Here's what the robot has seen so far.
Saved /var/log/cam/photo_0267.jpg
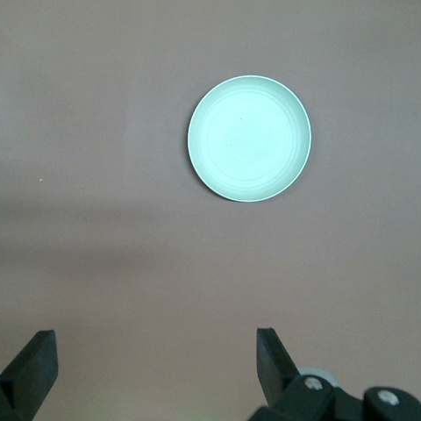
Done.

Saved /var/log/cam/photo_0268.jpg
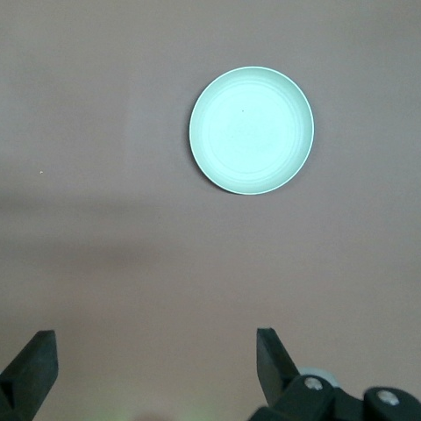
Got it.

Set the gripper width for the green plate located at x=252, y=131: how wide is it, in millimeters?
228 mm
